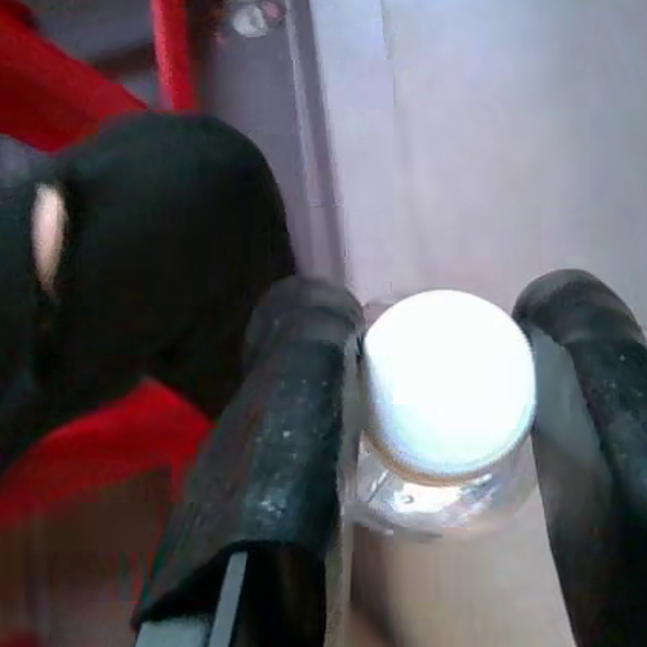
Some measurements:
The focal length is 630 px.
Q1. Could a parallel gripper set to 6 centimeters close around the white-capped bottle? (yes/no)
A1. Yes

Q2. Let me know the depth of the white-capped bottle. In cm, please.
A2. 8.6 centimeters

